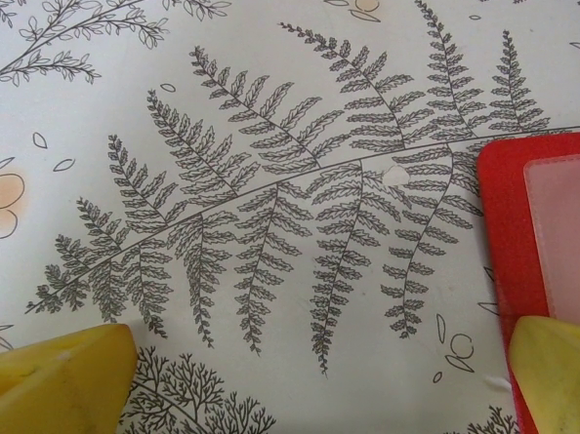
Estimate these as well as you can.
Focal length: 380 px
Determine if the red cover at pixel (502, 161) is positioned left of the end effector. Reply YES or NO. NO.
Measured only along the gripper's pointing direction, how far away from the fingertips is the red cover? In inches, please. Only counting the approach direction, the red cover is forward of the fingertip plane by 1.0 inches.
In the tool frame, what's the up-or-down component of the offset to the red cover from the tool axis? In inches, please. Seen from the wrist camera, the red cover sits off the gripper axis vertically, at 1.5 inches up.
